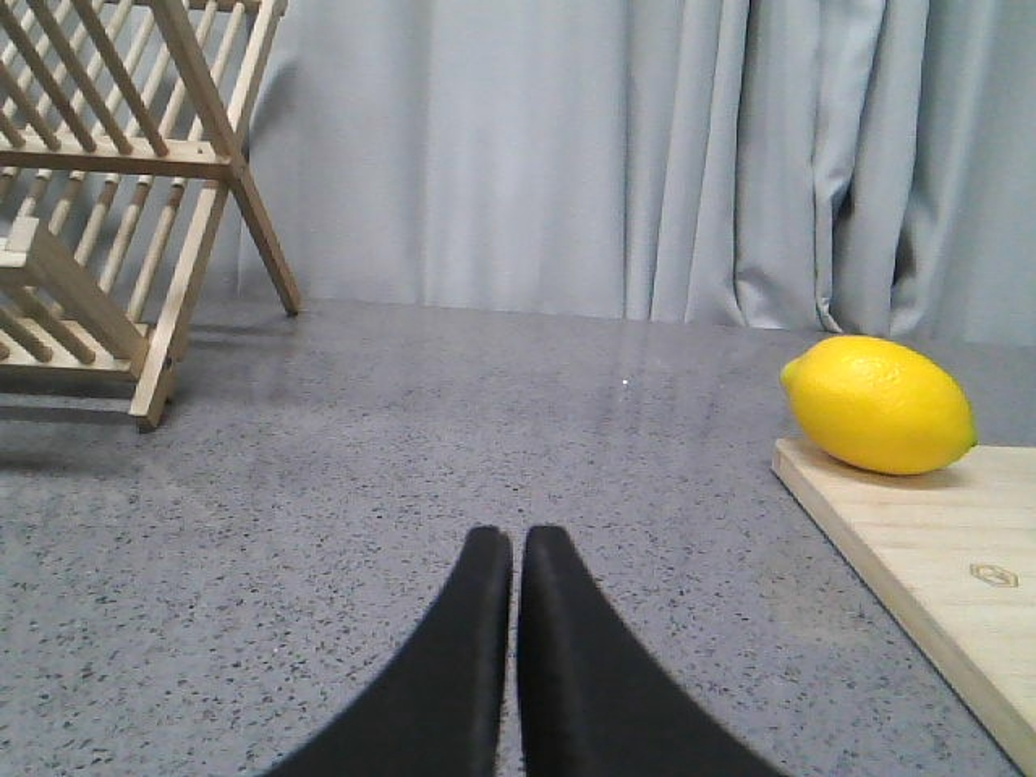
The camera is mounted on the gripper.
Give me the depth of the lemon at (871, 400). Approximately 37.7 centimeters.
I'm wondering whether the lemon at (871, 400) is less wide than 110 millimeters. Yes.
